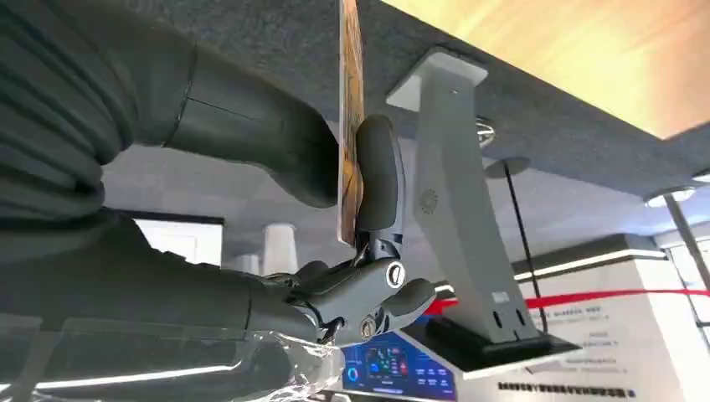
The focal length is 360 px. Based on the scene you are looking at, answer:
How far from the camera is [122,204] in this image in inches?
87.99

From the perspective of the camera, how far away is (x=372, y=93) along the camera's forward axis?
1.534 meters

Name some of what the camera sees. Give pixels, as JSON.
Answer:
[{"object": "thin card", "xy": [348, 101]}]

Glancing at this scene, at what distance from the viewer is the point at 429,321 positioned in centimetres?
115.3
